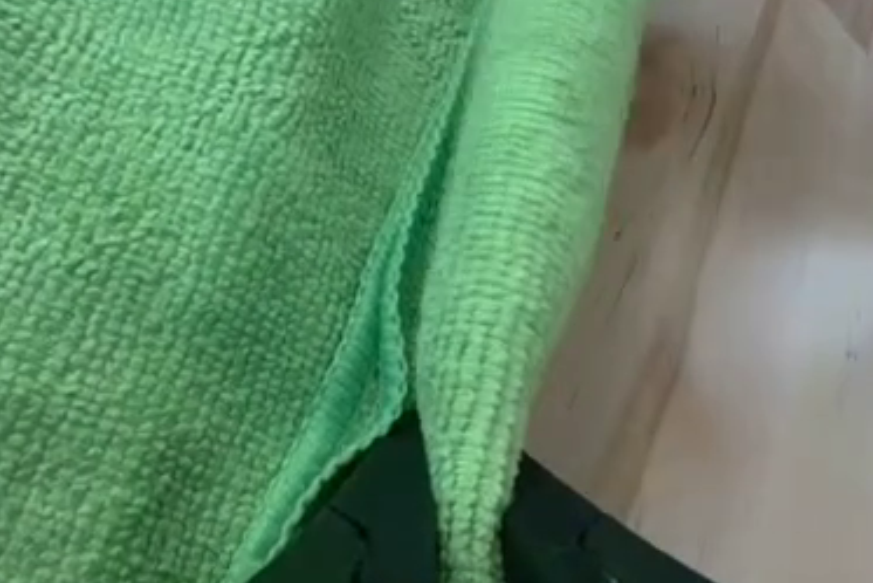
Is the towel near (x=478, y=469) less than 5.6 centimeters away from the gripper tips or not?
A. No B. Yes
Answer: B
